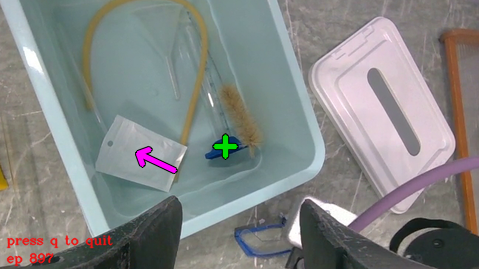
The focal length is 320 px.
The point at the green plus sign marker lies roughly 22.8 centimeters from the fingertips.
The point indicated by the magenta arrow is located 22.4 centimeters from the end effector's fingertips.
